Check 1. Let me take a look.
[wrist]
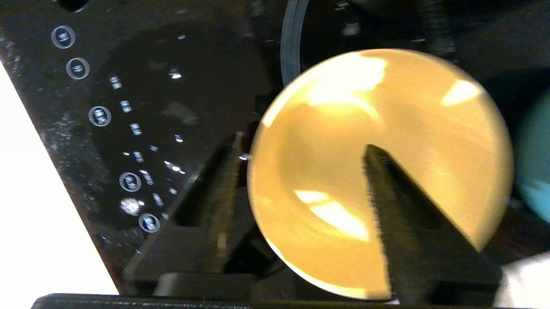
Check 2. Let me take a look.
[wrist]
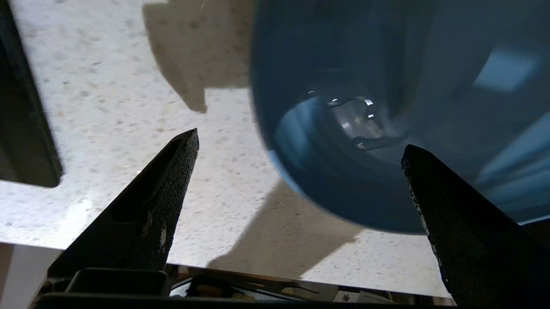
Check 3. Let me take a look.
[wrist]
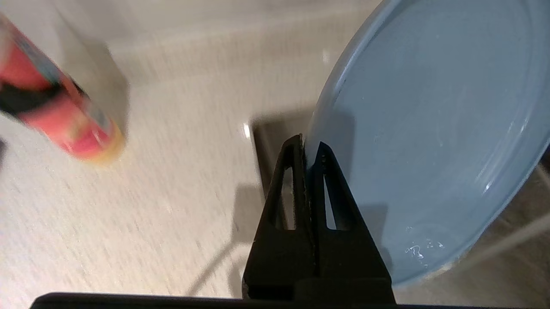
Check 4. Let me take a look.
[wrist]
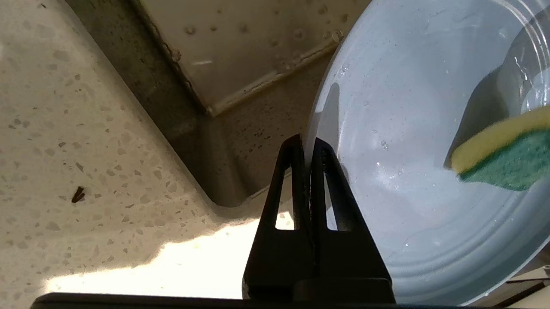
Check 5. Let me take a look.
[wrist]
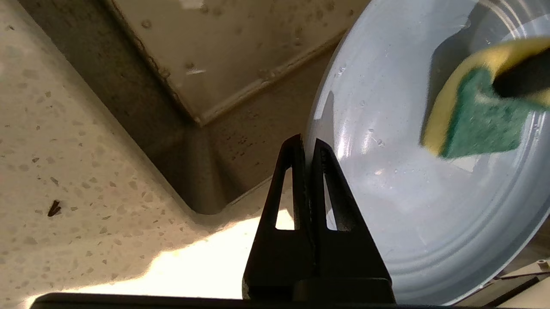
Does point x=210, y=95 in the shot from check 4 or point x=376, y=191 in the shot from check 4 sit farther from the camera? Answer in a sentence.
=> Between point x=210, y=95 in the shot from check 4 and point x=376, y=191 in the shot from check 4, the greater distance from the camera belongs to point x=210, y=95 in the shot from check 4.
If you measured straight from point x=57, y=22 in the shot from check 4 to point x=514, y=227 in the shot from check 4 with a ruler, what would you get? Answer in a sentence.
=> The actual distance between point x=57, y=22 in the shot from check 4 and point x=514, y=227 in the shot from check 4 is close to 27.4 cm.
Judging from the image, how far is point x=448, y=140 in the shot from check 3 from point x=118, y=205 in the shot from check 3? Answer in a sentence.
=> From point x=448, y=140 in the shot from check 3 to point x=118, y=205 in the shot from check 3 it is 29.3 cm.
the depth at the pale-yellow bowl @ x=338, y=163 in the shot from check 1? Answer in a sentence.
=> Measured from the camera, the pale-yellow bowl @ x=338, y=163 in the shot from check 1 is 17.4 cm away.
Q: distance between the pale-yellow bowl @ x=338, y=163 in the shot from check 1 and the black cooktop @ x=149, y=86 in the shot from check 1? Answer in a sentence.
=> The straight-line distance between the pale-yellow bowl @ x=338, y=163 in the shot from check 1 and the black cooktop @ x=149, y=86 in the shot from check 1 is 12.7 cm.
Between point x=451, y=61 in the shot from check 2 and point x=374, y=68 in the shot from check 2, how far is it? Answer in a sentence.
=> Measured in 3D, the distance from point x=374, y=68 in the shot from check 2 to point x=451, y=61 in the shot from check 2 is 3.6 cm.
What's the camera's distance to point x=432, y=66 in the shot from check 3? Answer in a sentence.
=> Relative to the camera, point x=432, y=66 in the shot from check 3 sits at a depth of 13.6 cm.
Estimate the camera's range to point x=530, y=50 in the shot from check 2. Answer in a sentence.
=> The camera is separated from point x=530, y=50 in the shot from check 2 by 12.6 cm.
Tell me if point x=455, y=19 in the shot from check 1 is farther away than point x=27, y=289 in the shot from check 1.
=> no
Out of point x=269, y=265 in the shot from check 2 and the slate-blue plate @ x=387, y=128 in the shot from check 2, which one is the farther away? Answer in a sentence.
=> Given point x=269, y=265 in the shot from check 2 and the slate-blue plate @ x=387, y=128 in the shot from check 2, the farther one from the lens is point x=269, y=265 in the shot from check 2.
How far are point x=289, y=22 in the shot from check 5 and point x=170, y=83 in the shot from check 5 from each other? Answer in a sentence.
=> Point x=289, y=22 in the shot from check 5 and point x=170, y=83 in the shot from check 5 are 16.0 cm apart.
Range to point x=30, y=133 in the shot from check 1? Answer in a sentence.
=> The distance between the lens and point x=30, y=133 in the shot from check 1 is 18.0 cm.
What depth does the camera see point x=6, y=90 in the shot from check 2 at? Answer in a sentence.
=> In camera coordinates, point x=6, y=90 in the shot from check 2 has a depth of 12.0 cm.
